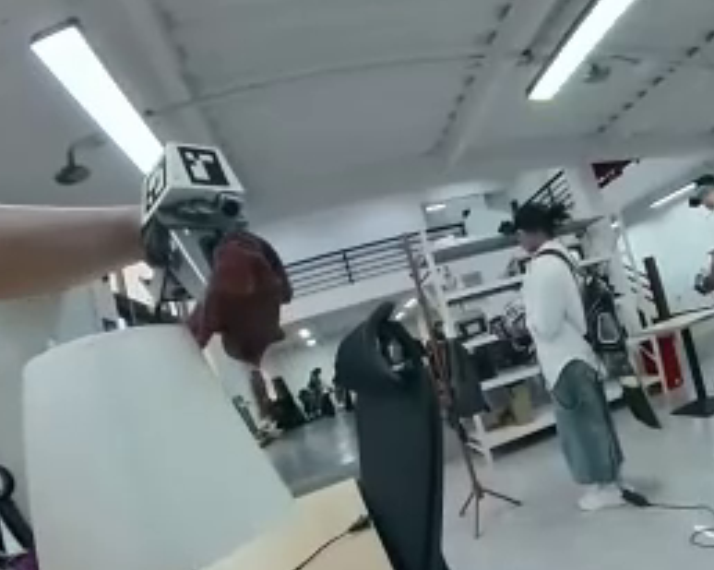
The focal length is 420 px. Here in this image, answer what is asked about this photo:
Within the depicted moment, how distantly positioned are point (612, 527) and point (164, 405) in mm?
1989

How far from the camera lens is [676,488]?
4.919 feet

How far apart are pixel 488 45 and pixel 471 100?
537 millimetres

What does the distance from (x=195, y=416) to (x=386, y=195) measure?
393.4 cm

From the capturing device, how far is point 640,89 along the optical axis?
335.3 cm

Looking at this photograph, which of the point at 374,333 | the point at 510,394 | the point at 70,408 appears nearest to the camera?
the point at 70,408

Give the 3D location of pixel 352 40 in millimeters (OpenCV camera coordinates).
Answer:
(-70, -1481, 2487)

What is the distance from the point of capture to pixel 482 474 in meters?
2.777

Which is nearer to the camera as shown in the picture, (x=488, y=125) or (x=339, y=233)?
(x=488, y=125)

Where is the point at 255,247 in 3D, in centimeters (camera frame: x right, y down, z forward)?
(-8.3, -3.2, 35.8)

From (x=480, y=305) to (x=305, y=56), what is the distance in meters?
2.320

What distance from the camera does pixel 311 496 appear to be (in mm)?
1038

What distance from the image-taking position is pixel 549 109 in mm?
3607

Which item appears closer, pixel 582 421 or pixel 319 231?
pixel 582 421

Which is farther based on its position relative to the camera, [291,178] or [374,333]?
[291,178]

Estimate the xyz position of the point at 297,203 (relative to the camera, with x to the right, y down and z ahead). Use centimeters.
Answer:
(-55.4, -75.8, 402.0)

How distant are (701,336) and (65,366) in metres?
5.902

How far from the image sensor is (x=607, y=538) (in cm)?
136.8

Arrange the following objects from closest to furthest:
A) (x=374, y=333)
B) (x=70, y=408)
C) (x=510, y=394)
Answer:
1. (x=70, y=408)
2. (x=374, y=333)
3. (x=510, y=394)

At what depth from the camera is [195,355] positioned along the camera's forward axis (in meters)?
0.325

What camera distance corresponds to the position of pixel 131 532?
22.1 cm

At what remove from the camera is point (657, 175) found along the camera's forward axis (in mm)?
4048

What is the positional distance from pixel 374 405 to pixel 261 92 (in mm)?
2486
